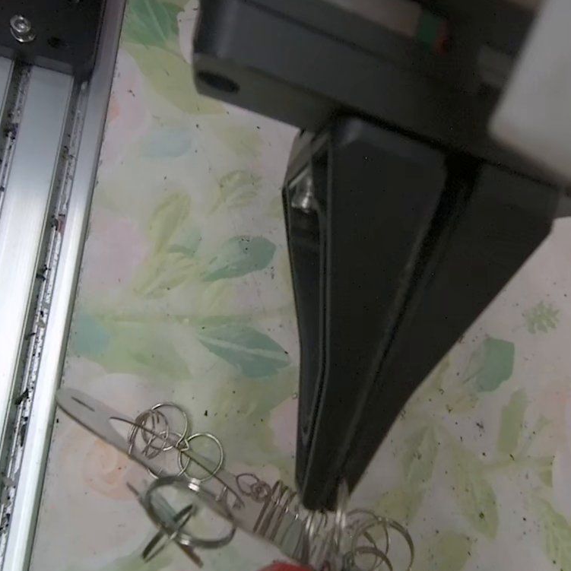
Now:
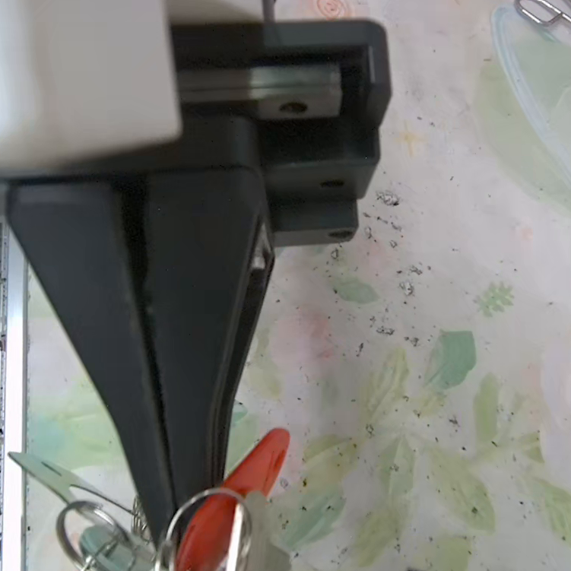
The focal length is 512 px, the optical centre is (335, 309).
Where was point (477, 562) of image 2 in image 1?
[474, 564]
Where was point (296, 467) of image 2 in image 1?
hidden
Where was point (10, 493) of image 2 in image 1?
[43, 381]
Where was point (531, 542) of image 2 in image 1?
[525, 558]
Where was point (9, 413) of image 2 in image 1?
[56, 299]
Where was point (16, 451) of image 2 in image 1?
[57, 338]
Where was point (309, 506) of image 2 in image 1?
hidden
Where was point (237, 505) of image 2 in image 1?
moved
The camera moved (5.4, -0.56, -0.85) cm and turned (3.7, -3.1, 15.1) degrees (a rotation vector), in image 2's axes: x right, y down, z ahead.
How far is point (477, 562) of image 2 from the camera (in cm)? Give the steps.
In image 1: (474, 564)
Lens distortion: small, but non-square pixels can throw off triangulation
Estimated depth ≈ 30.7 cm
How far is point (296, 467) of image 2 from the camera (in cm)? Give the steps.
In image 1: hidden, so can't triangulate
Estimated depth ≈ 30.2 cm
